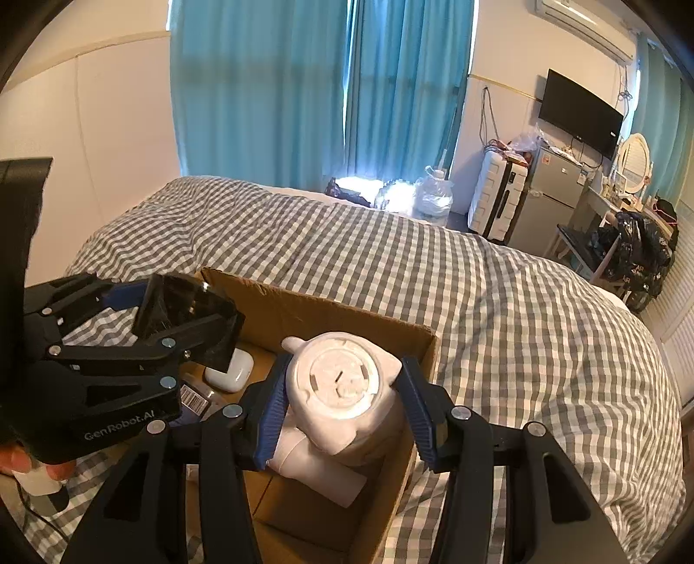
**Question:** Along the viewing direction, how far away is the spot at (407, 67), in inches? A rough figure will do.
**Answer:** 58 inches

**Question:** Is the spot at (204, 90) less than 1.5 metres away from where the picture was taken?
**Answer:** yes

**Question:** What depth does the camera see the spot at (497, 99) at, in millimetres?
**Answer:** 1339 millimetres

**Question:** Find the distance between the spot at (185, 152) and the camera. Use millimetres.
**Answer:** 747 millimetres

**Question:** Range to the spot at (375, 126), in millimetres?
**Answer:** 1886 millimetres

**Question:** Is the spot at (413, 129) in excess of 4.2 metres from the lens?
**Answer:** no

